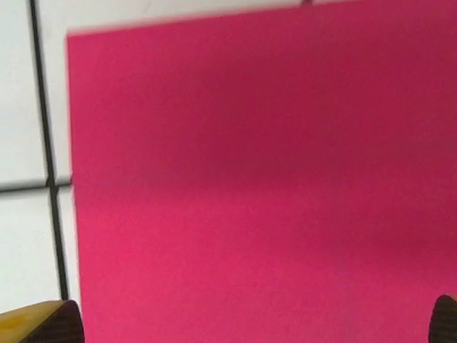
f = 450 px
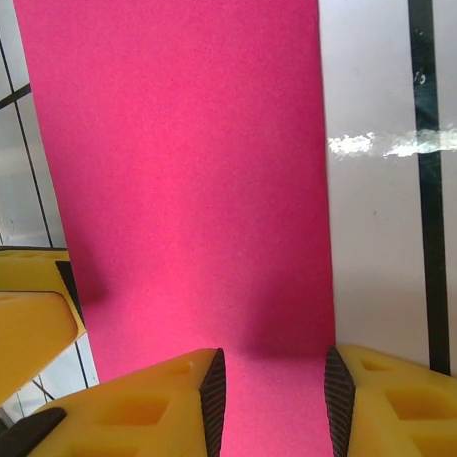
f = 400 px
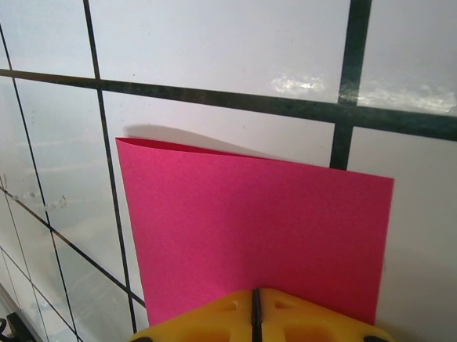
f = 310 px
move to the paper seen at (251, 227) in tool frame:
left: 0.2cm; up: 2.6cm; forward: 0.4cm
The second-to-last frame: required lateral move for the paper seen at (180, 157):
left
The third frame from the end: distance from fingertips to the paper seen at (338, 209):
5.7cm
